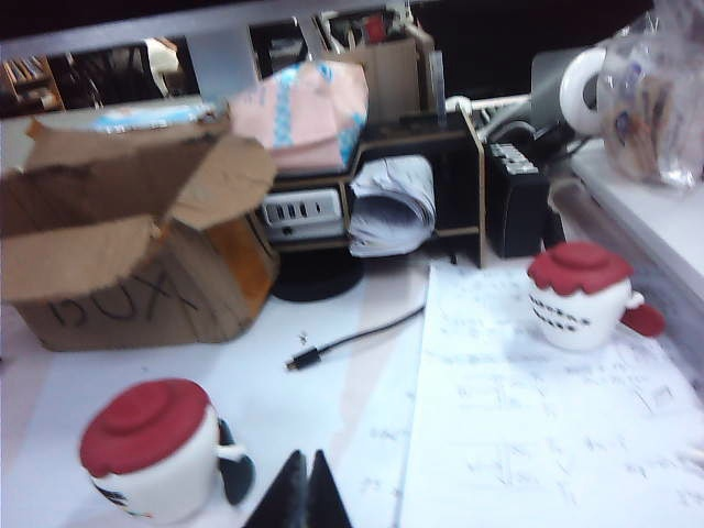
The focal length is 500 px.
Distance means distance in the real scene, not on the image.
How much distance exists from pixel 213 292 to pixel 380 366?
144 mm

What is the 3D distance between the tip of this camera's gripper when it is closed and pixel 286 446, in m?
0.240

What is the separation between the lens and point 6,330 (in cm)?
50.2

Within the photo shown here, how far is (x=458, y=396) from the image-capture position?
0.337 meters

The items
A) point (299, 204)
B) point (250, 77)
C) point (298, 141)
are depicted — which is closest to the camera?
point (298, 141)

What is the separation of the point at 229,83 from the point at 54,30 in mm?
176

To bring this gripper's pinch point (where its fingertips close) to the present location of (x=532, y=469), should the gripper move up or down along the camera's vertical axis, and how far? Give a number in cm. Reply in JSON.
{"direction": "down", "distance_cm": 7.8}

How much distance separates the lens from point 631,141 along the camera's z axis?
1.554ft

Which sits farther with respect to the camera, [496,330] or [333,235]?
[333,235]

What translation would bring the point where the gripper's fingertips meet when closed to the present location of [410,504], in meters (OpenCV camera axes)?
(0.037, 0.092, 0.172)

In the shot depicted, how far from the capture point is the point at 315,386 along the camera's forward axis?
367 mm

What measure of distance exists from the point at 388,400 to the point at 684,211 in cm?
30.2

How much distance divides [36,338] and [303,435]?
1.035 feet

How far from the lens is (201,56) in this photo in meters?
0.571

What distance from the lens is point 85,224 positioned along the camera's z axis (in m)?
0.477

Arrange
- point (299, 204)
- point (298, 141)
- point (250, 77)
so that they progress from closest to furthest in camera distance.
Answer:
point (298, 141) < point (299, 204) < point (250, 77)

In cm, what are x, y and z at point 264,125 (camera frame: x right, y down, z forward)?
(-8.5, -12.4, 45.4)

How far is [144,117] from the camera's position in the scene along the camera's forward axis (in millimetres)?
544

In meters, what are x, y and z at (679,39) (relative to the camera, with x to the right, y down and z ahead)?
(0.268, -0.187, 0.418)

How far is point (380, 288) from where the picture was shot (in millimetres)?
485

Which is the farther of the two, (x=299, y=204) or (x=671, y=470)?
(x=299, y=204)

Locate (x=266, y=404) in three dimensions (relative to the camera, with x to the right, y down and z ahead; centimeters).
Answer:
(-6.5, 10.1, 35.6)

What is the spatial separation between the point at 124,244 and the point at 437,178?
360 millimetres

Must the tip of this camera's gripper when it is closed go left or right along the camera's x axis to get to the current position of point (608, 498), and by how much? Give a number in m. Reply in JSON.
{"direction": "right", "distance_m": 0.137}

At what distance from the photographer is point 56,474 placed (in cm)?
32.1

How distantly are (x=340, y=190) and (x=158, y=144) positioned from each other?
0.161 m

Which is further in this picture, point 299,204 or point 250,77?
point 250,77
